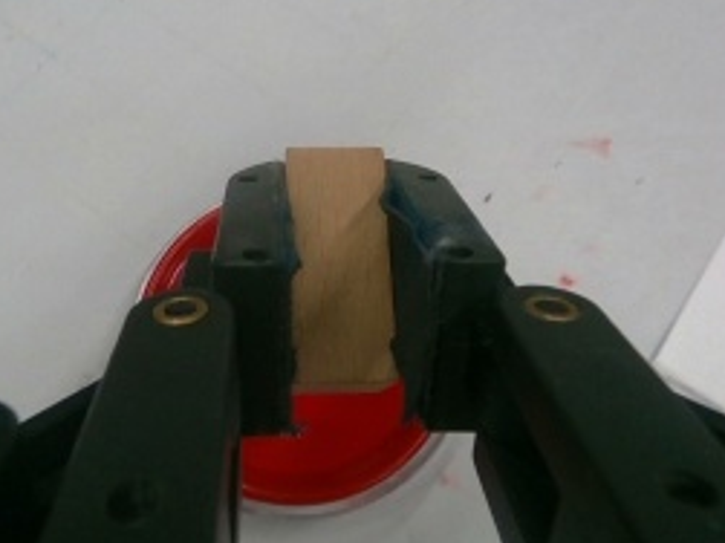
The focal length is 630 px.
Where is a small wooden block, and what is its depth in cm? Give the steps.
Position in the image: (336, 177)
Opposite edges: (333, 149), (347, 388)
Span in the image = √((347 - 333)² + (388 - 149)²) = 239 px
Physical span ≈ 4.0 cm
Depth = focal length × physical span / span in the image = 630 × 4.0 / 239 = 10.5 cm
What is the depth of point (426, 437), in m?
0.14
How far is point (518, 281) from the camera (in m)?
0.16
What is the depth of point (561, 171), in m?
0.17
